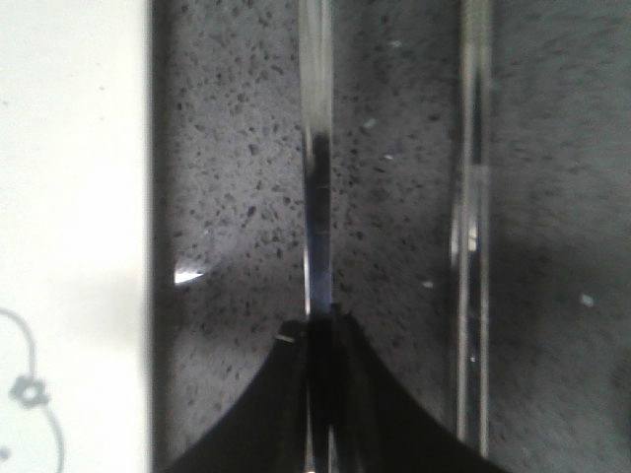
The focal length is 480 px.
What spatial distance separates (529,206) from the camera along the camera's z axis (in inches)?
6.05

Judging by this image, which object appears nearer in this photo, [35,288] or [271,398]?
[271,398]

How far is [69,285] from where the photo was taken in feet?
0.49

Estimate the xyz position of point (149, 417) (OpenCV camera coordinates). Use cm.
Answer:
(-5.2, 6.1, 15.6)

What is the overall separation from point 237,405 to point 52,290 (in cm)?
10.0

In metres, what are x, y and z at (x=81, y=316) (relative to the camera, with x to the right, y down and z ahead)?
(-0.072, 0.028, 0.152)

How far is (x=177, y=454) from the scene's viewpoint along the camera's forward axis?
15.8 centimetres

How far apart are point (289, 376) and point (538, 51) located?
0.12 m

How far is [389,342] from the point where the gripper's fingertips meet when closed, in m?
0.05

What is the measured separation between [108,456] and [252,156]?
0.11m

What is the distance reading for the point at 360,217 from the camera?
6.02 inches

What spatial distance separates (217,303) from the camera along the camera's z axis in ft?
0.51

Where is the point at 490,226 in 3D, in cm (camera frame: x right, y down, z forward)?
(5.6, 0.0, 15.4)

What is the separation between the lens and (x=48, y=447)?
0.15m

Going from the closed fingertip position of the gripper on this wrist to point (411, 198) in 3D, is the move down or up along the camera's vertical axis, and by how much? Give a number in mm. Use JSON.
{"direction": "up", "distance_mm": 40}

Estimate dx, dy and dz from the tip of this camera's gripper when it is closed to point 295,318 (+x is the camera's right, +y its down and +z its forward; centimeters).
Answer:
(-0.9, -0.2, 3.9)

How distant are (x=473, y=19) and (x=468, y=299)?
0.09 m

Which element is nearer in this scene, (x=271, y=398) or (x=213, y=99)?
(x=271, y=398)

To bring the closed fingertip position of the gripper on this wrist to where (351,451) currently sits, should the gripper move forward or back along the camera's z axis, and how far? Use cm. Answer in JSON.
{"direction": "back", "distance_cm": 5.1}

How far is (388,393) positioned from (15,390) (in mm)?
130

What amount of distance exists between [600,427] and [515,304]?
5.2 cm

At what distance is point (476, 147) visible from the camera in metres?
0.15

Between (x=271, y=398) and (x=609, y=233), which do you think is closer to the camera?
(x=271, y=398)

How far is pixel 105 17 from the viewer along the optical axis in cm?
14.3

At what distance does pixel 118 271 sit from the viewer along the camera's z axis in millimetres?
150
